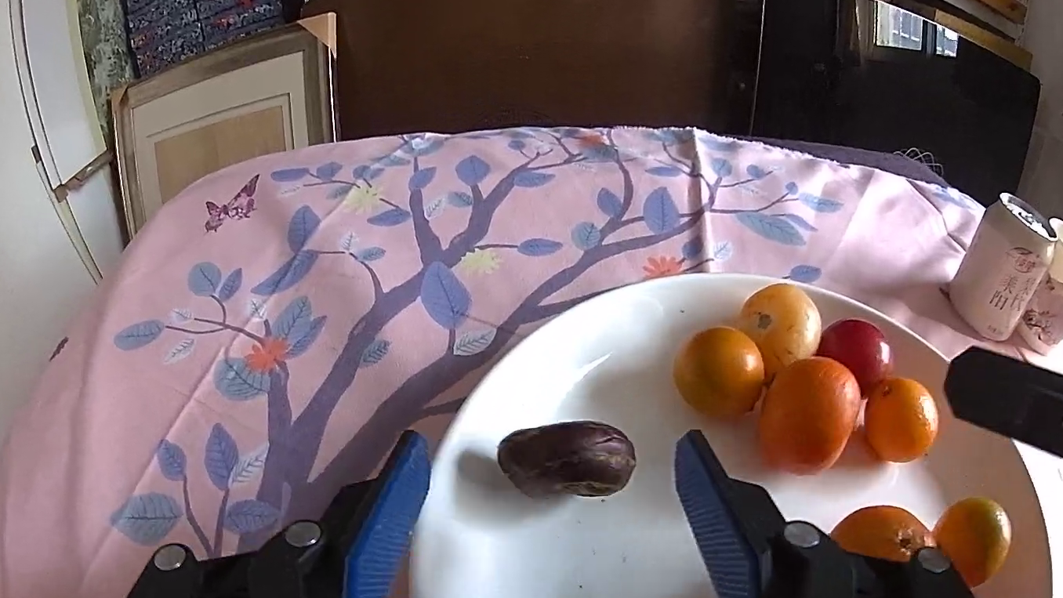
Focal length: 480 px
[request] What's your best estimate of how long the dark brown wrinkled fruit is in cm?
[reply] approximately 4.5cm
[request] Checking: how far is the white plate from my camera right now in cm?
[reply] approximately 14.5cm
